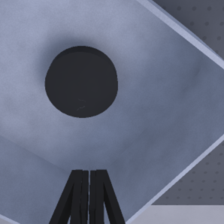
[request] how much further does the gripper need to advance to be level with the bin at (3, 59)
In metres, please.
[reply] Roughly 0.111 m.
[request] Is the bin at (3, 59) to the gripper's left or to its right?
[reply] Left.
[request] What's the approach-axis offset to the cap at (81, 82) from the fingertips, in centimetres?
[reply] Roughly 9.6 cm.
